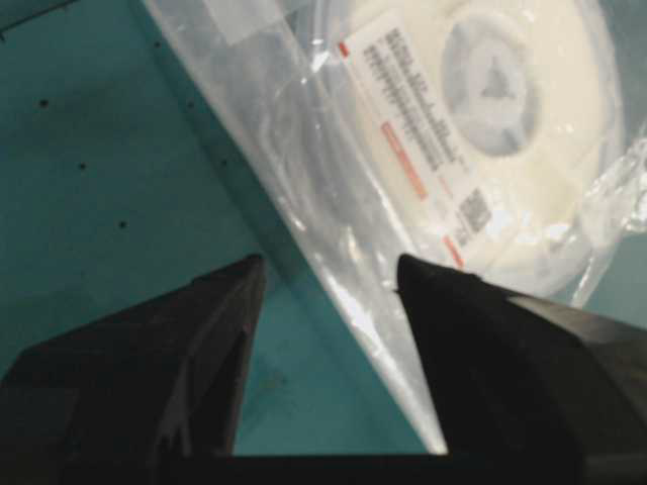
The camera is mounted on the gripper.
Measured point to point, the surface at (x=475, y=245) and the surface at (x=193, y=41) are 5 inches apart.
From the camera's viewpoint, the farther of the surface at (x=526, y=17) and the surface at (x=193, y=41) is the surface at (x=526, y=17).
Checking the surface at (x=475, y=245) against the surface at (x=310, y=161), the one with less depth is the surface at (x=310, y=161).
